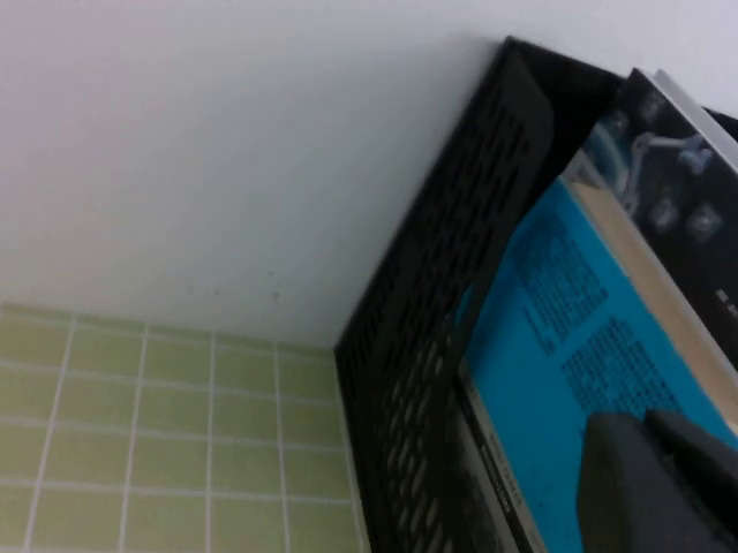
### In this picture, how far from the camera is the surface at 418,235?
Approximately 47.9 centimetres

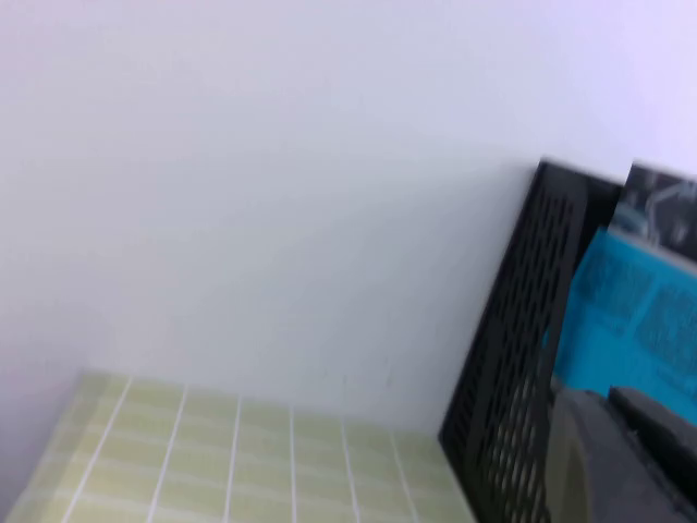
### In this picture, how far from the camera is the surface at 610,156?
Approximately 59.0 centimetres

